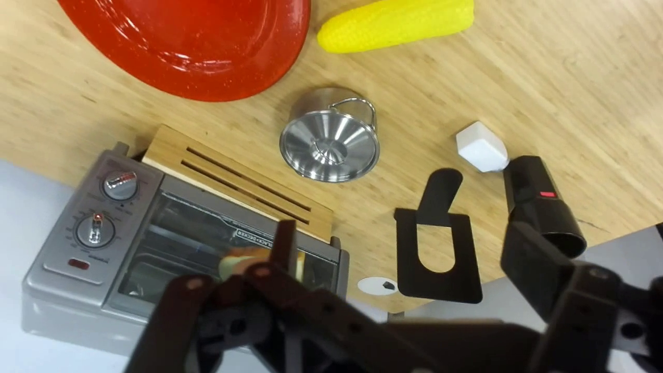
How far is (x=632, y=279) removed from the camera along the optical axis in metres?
0.70

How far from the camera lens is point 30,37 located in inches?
17.92

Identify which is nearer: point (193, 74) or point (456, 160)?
point (193, 74)

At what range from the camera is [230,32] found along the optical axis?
0.42 meters

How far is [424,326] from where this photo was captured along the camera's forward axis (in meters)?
0.09

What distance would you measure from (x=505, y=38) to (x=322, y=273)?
1.273ft

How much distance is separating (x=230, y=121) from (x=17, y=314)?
18.76 inches

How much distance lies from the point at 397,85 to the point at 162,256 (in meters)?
0.37

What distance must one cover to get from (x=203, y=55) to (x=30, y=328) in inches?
16.56

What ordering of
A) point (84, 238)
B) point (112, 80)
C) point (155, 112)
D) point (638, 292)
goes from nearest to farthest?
point (638, 292)
point (84, 238)
point (112, 80)
point (155, 112)

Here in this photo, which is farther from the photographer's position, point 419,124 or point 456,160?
point 456,160

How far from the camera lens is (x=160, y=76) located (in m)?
0.45

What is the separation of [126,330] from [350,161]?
33.6cm

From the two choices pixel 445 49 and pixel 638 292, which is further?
pixel 445 49

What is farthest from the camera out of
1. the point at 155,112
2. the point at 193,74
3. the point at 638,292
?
the point at 155,112

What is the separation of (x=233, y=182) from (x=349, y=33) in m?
0.28

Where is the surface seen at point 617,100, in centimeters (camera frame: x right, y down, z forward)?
(32.9, -9.9, 44.1)

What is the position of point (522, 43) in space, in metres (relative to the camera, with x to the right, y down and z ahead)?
(0.200, -0.149, 0.399)

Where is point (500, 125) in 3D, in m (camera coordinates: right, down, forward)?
(0.214, -0.078, 0.484)

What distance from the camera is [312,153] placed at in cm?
46.7

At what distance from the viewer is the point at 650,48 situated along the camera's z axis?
390 millimetres

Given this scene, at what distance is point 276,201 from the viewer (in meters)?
0.59

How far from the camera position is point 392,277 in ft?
2.72
